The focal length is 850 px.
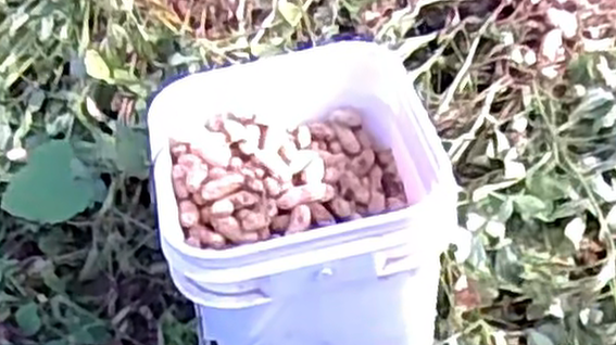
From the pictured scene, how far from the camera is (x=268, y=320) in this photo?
1.976ft

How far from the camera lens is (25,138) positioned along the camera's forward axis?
874 mm

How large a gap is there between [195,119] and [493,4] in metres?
0.353

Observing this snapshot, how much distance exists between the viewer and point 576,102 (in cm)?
82.9

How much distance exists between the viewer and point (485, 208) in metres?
0.783

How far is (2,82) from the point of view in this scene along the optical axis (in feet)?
2.951

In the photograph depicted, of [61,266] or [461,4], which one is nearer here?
[61,266]

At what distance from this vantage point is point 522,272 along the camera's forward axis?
2.546 ft

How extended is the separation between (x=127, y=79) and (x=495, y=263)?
40.4 cm

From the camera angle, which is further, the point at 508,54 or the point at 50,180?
the point at 508,54

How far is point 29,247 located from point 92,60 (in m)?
0.196

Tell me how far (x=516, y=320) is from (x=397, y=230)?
0.254 m

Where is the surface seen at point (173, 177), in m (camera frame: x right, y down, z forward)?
(-0.105, 0.004, 0.659)

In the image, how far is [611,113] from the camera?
31.74 inches

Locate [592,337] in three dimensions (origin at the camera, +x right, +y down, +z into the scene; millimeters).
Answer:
(240, 140, 730)

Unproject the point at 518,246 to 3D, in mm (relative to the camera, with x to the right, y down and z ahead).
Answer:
(194, 69, 796)

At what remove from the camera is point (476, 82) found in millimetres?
851

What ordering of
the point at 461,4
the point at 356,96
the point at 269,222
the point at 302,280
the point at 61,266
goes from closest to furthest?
1. the point at 302,280
2. the point at 269,222
3. the point at 356,96
4. the point at 61,266
5. the point at 461,4

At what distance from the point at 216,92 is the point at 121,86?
0.675 feet

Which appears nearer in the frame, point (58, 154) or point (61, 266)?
point (58, 154)

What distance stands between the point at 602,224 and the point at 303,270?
1.053 feet

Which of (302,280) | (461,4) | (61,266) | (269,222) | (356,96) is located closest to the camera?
(302,280)

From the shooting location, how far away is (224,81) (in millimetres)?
693
